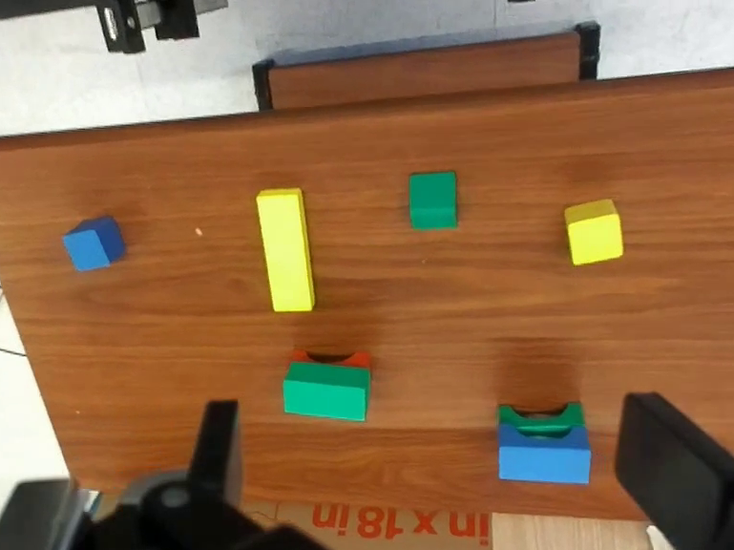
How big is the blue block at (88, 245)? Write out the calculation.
Physical span ≈ 4.0 cm
Endpoints: (69, 252), (120, 235)
Apparent span = √((120 - 69)² + (252 - 235)²) = 54 px
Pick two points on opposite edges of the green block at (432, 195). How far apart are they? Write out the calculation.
Physical span ≈ 3.7 cm
Endpoints: (432, 173), (433, 229)
Apparent span = √((433 - 432)² + (229 - 173)²) = 56 px
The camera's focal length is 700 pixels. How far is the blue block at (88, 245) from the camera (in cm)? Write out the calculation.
Distance = focal length × physical span / apparent span = 700 × 4.0 / 54 = 51.9 cm
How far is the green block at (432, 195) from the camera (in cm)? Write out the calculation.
Distance = focal length × physical span / apparent span = 700 × 3.7 / 56 = 46.2 cm
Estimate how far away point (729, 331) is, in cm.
47.9
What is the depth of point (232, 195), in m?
0.506
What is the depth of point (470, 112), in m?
0.442
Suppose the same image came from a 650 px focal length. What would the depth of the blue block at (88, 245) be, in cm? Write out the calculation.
Distance = focal length × physical span / apparent span = 650 × 4.0 / 54 = 48.1 cm
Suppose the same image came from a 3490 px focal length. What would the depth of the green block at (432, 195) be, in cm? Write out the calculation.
Distance = focal length × physical span / apparent span = 3490 × 3.7 / 56 = 230.6 cm
